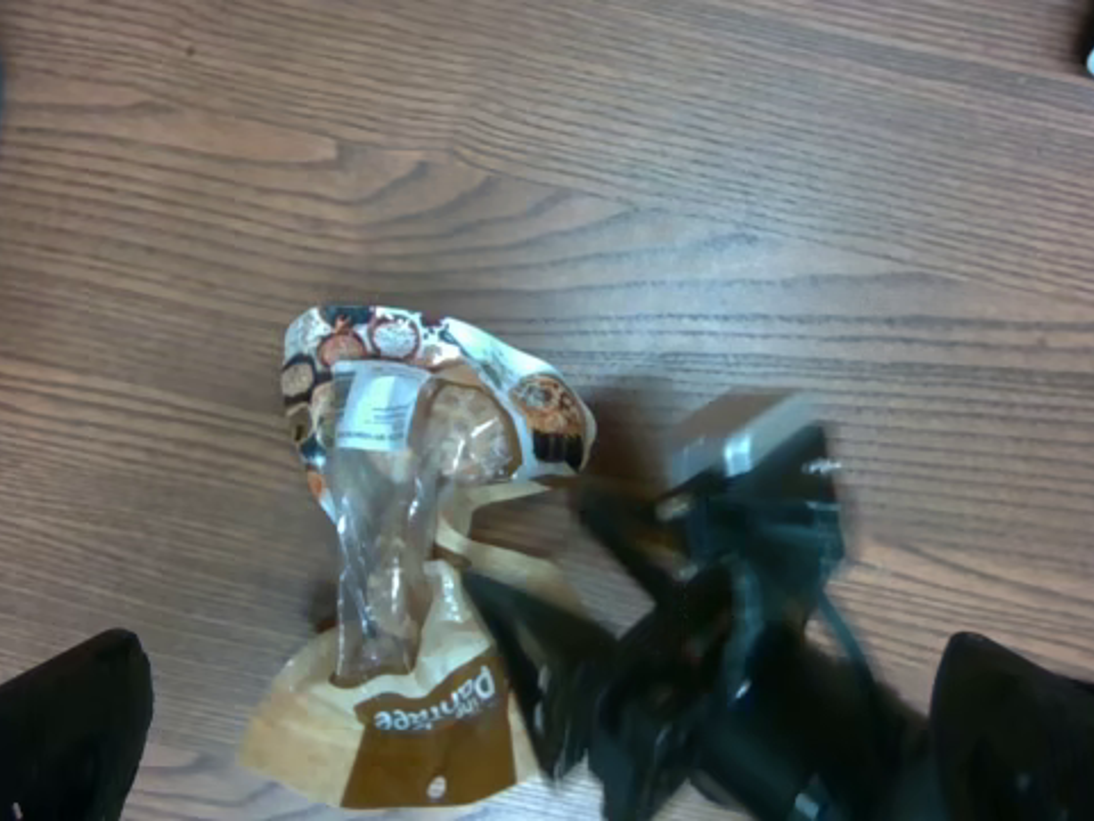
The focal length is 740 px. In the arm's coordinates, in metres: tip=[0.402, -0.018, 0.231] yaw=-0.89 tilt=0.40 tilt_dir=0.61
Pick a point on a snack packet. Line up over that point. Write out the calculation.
Snack packet: at (493, 423)
Going straight down, the gripper lands at: (511, 467)
Offset right in the image: about -0.007 m
Offset up in the image: about 0.018 m
Image right, in the arm's axes = (cos(yaw), sin(yaw)) = (cos(-0.89), sin(-0.89)) = (0.629, -0.777)
Image up, in the arm's axes = (-sin(yaw), cos(yaw)) = (0.777, 0.629)
Move = offset right * image right + offset up * image up = -0.007 * (0.629, -0.777) + 0.018 * (0.777, 0.629) = (0.010, 0.017) m
Target = tip + move = (0.402, -0.018) + (0.010, 0.017) = (0.412, -0.001) m
Distance to move = sqrt(0.010^2 + 0.017^2) = 0.01972 m
Already lined up (within 0.02 m)? 0.01972 < 0.02, so yes
